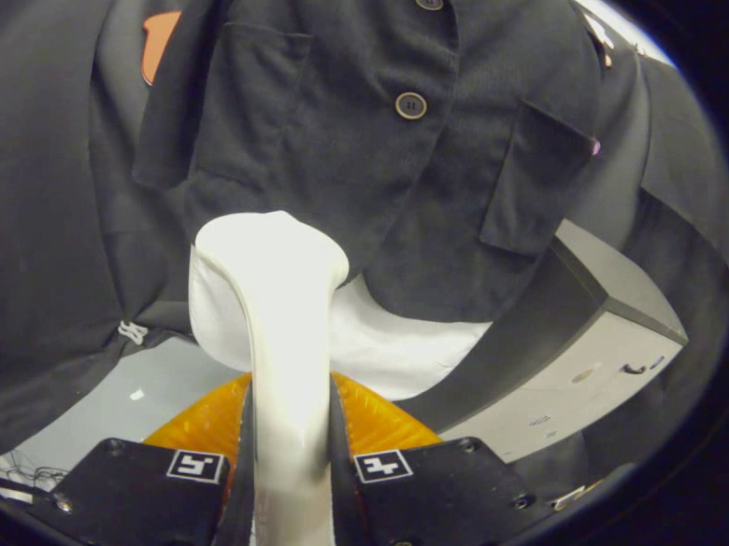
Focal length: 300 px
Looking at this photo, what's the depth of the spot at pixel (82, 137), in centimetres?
44.7 cm
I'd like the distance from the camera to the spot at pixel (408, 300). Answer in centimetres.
28.2 cm
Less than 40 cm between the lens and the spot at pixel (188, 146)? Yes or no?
yes
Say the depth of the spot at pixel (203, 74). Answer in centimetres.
16.3 cm
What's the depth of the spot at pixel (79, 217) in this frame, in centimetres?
56.9 cm
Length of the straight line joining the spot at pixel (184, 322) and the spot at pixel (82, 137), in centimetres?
89.5 cm
